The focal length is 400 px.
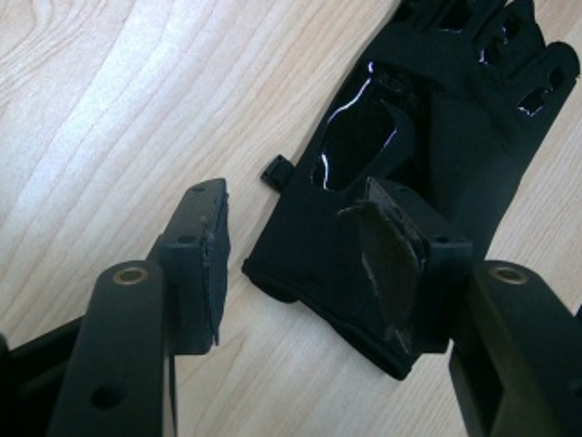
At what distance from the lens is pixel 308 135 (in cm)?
18.1

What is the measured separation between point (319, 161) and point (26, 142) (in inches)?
4.72

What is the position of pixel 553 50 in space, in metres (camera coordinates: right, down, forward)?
(0.127, -0.081, 0.197)

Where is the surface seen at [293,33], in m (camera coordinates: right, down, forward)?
(0.001, -0.087, 0.186)

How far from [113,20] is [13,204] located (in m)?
0.089

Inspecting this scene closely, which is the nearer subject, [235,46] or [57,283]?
[57,283]

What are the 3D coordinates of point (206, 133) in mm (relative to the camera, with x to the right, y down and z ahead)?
(-37, -37, 170)

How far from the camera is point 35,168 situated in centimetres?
15.2

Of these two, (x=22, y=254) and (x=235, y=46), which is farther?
(x=235, y=46)

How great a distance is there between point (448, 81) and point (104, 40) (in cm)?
15.5

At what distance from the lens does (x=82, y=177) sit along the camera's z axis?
0.511ft

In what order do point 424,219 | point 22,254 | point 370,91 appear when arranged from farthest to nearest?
point 370,91
point 22,254
point 424,219

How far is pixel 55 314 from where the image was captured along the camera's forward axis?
0.481 feet

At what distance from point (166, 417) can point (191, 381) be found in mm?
114

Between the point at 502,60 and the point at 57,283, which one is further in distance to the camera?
the point at 502,60

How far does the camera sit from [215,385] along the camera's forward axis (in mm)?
156

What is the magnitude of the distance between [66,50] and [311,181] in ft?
0.387

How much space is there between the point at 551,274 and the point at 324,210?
123 mm

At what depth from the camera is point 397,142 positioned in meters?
0.174

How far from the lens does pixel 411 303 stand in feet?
0.270

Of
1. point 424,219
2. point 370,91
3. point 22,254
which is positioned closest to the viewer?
point 424,219

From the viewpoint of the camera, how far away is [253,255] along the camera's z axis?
15.9 cm

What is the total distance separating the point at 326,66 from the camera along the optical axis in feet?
0.616
